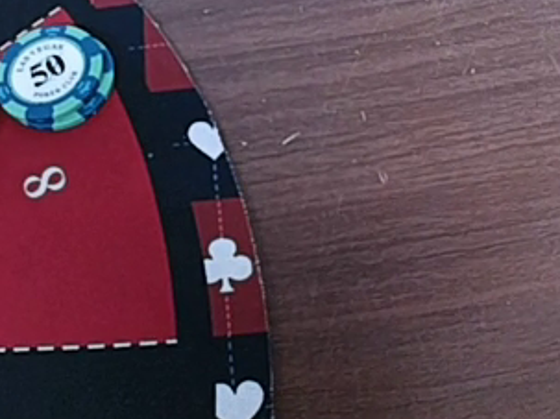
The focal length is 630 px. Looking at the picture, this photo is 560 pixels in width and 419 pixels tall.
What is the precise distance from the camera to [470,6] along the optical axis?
0.745 feet

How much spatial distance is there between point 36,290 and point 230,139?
78mm

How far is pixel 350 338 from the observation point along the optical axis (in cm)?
17.8

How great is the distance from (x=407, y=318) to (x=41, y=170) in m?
0.124

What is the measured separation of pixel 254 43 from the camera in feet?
0.712

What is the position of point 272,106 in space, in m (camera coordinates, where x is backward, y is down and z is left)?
(-0.207, -0.034, 0.002)

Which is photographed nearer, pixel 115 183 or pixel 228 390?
pixel 228 390

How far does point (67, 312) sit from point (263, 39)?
0.115 m

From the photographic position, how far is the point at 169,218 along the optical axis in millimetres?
188

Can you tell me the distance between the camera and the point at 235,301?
7.05 inches

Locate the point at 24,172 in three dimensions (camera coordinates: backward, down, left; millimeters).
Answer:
(-192, -12, 83)

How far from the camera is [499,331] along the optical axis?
7.08 inches

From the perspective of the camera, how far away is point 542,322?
181 millimetres

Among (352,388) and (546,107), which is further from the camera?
(546,107)

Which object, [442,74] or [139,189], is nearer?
[139,189]

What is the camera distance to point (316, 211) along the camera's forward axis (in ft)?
0.633

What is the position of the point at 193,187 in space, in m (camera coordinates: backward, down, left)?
(-0.192, -0.007, 0.027)

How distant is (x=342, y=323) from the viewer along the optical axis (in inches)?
7.08

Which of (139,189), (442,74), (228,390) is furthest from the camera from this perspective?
(442,74)

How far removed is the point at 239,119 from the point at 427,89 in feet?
0.218

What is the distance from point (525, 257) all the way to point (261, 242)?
0.084 meters

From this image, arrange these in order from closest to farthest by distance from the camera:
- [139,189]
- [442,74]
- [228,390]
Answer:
1. [228,390]
2. [139,189]
3. [442,74]
